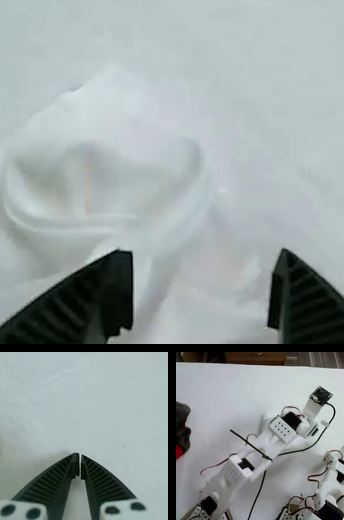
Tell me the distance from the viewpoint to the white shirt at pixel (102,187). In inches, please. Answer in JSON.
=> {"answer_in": 8.0}
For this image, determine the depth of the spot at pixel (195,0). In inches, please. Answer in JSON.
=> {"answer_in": 8.7}
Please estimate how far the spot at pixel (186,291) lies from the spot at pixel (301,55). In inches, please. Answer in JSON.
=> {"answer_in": 4.1}
